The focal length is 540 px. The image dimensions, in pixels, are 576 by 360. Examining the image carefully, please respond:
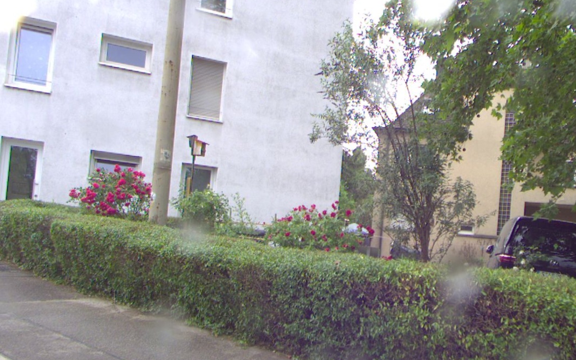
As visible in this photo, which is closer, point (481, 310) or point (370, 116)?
point (481, 310)

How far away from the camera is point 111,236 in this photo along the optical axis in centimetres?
751

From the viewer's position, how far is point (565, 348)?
3423mm

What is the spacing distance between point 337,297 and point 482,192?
74.1ft

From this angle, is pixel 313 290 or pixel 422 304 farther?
pixel 313 290

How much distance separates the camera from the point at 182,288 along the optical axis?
6.44 meters

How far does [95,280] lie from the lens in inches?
314

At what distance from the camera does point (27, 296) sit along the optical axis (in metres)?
7.70

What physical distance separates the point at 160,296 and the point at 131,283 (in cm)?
40

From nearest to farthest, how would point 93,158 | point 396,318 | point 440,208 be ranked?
point 396,318 → point 440,208 → point 93,158

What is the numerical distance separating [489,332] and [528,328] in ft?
1.03

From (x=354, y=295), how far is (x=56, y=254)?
18.7 feet

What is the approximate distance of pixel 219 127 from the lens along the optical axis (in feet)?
48.5

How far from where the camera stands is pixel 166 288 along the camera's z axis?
267 inches

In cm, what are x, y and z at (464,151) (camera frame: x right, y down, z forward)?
(281, -45, 837)

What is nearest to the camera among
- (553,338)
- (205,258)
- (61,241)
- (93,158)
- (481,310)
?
(553,338)

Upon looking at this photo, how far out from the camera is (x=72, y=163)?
13.7 meters

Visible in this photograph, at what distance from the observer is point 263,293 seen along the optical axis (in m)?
5.50

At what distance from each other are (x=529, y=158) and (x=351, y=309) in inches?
263

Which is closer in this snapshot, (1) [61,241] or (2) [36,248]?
(1) [61,241]

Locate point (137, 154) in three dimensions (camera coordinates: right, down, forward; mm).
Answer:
(-3681, -571, 14172)

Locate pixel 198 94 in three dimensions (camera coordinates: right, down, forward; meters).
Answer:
(-2.29, -2.13, 14.93)

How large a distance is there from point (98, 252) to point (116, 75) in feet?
24.5
